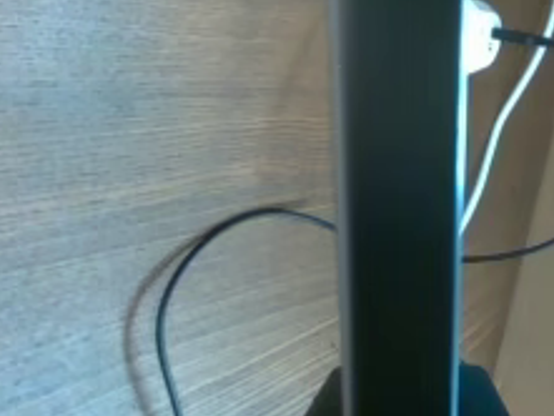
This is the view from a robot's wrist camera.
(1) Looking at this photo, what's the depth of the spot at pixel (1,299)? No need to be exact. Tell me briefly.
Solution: About 14 inches.
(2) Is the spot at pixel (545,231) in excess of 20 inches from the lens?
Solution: yes
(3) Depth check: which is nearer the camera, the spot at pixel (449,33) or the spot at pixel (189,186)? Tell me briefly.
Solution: The spot at pixel (449,33), it seems.
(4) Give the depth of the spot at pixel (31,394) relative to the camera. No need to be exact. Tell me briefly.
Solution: 15 inches, roughly.
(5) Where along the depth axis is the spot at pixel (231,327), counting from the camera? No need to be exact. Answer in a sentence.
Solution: It's 19 inches away.
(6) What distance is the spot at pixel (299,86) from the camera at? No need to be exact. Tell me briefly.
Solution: Looks like 18 inches.
